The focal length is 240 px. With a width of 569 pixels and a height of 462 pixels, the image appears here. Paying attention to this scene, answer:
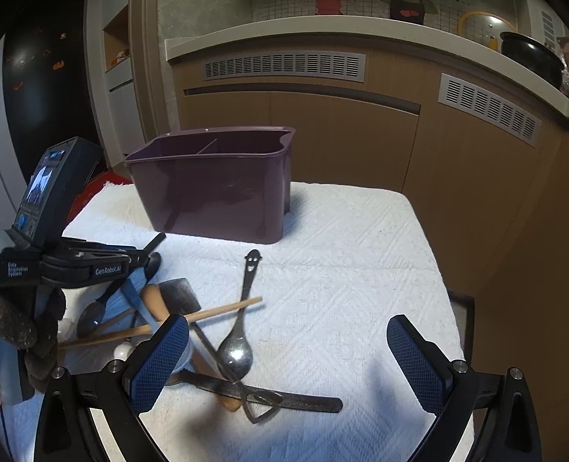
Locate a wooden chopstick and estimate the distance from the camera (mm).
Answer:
[217, 312], 187 mm

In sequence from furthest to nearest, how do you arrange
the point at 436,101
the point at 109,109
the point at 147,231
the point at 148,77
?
1. the point at 109,109
2. the point at 148,77
3. the point at 436,101
4. the point at 147,231

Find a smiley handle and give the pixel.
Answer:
(235, 354)

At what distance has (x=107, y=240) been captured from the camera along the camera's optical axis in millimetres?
274

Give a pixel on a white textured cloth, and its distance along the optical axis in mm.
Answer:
(344, 277), 225 mm

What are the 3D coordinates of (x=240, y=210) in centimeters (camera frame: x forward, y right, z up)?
(23.7, -4.5, 2.1)

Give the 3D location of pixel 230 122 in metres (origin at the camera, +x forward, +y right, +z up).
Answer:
(0.808, -0.203, 0.410)

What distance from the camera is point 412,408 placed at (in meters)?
0.122

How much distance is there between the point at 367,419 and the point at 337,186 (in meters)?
0.314

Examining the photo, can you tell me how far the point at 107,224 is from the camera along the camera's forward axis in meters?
0.304

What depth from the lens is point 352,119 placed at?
0.582 meters

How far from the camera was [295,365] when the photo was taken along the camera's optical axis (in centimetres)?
15.9

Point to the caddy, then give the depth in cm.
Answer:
(217,185), 22.1 cm

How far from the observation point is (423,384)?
0.062 metres

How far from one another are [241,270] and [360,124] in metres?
0.541

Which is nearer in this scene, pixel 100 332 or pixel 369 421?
pixel 369 421

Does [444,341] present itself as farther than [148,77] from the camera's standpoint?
No

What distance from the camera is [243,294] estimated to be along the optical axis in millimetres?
210

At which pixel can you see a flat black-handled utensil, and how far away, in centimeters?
[306, 401], 13.5 centimeters

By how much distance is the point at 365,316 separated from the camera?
19.1 cm

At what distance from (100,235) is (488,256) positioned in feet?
3.171

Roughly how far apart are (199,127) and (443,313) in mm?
1030
